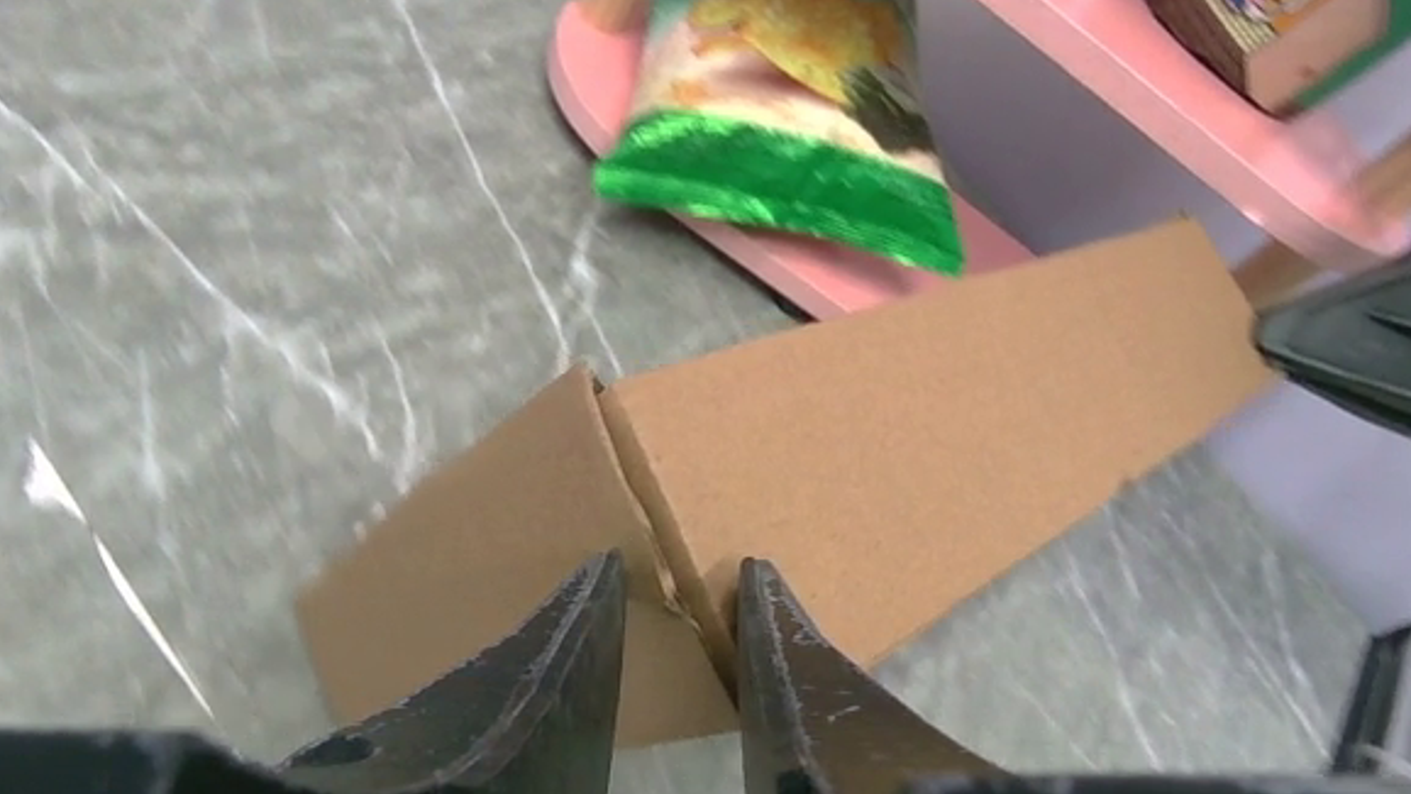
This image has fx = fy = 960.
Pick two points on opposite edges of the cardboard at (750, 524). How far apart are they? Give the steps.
True span ≈ 27.7 cm
Edge pixels: (306, 634), (1238, 405)
Span in pixels = √((1238 − 306)² + (634 − 405)²) = 960 px
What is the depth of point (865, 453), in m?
0.177
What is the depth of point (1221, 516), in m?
0.610
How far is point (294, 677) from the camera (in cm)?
28.5
